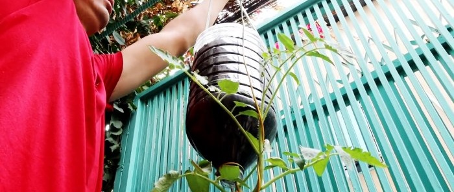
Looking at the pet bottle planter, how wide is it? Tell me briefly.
Edge to edge, the pet bottle planter spans 14 cm.
